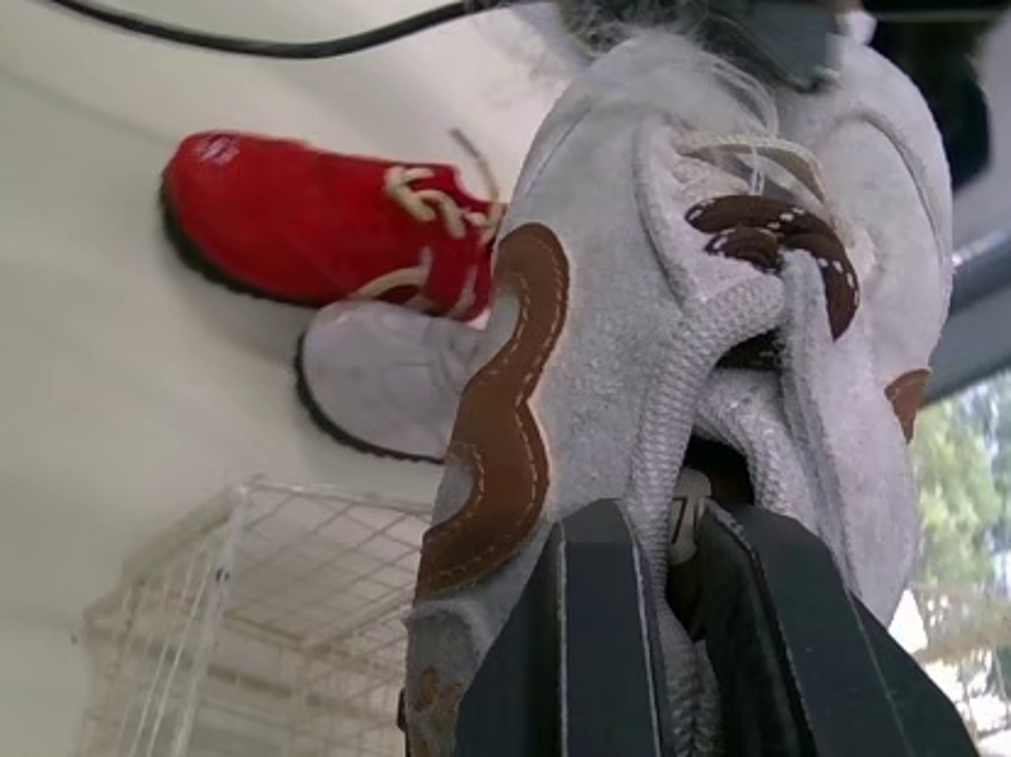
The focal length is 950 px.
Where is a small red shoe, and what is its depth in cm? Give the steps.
Position in the image: (279, 220)
Endpoints: (314, 306), (339, 155)
Apparent size = √((339 - 314)² + (306 - 155)²) = 153 px
Actual size ≈ 6.3 cm
Distance = focal length × actual size / apparent size = 950 × 6.3 / 153 = 39.1 cm
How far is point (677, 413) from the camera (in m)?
0.11
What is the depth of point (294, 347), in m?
0.38
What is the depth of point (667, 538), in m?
0.10
